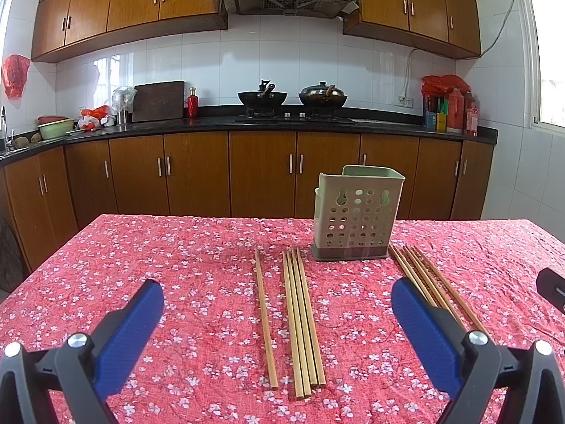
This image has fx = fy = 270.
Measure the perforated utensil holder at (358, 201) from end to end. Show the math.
Real size ≈ 15.7 cm
Edges: (354, 259), (361, 165)
Size in the image = √((361 − 354)² + (259 − 165)²) = 94 px
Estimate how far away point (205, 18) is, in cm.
144.3
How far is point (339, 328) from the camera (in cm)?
29.2
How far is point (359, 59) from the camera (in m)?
1.875
